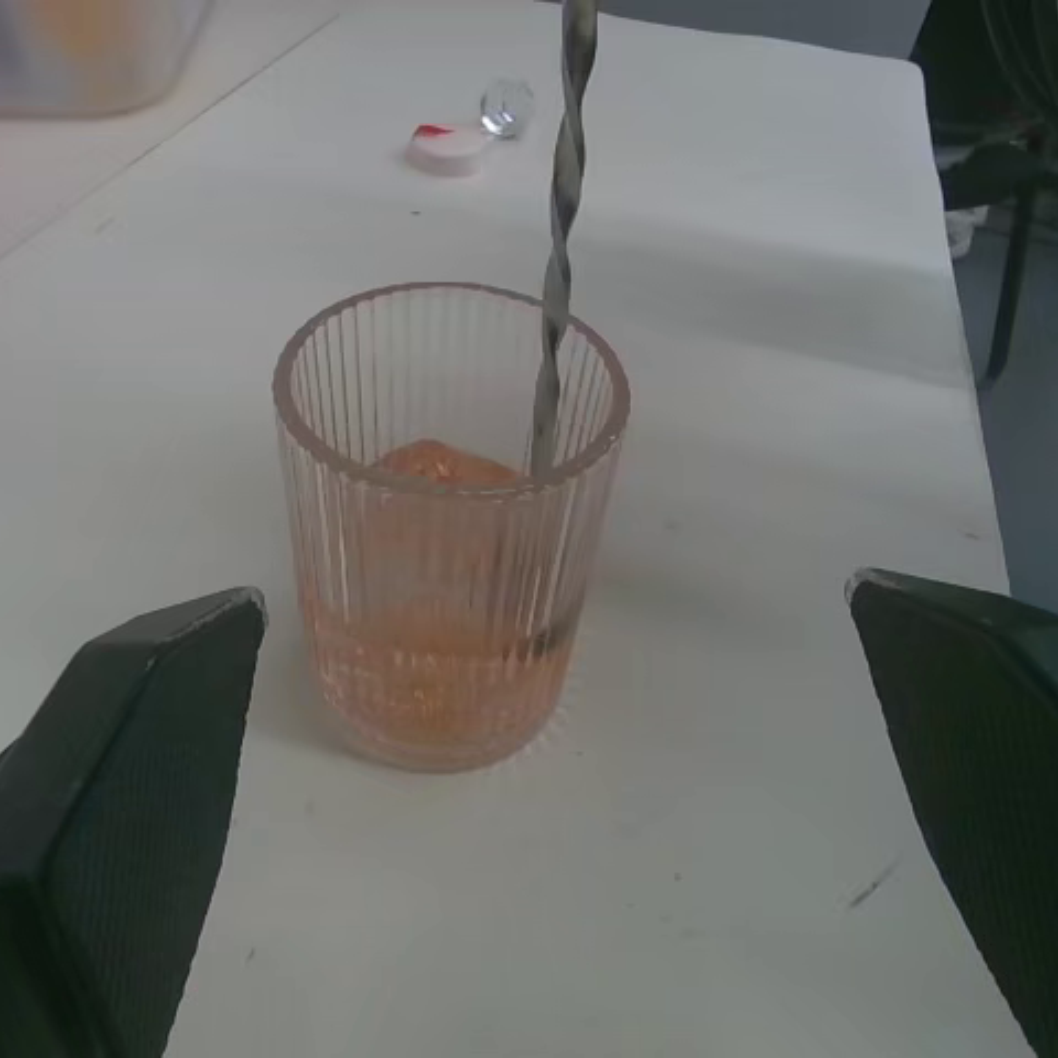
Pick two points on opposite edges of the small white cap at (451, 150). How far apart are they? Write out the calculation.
Physical size ≈ 3.8 cm
Edges: (409, 148), (483, 152)
Size in pixels = √((483 − 409)² + (152 − 148)²) = 74 px
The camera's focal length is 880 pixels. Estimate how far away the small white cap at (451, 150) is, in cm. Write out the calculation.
Depth = focal length × physical size / size in pixels = 880 × 3.8 / 74 = 45.2 cm
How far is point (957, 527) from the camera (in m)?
0.279
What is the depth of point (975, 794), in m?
0.077
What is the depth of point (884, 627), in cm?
9.4
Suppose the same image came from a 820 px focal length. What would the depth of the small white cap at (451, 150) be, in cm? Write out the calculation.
Depth = focal length × physical size / size in pixels = 820 × 3.8 / 74 = 42.1 cm
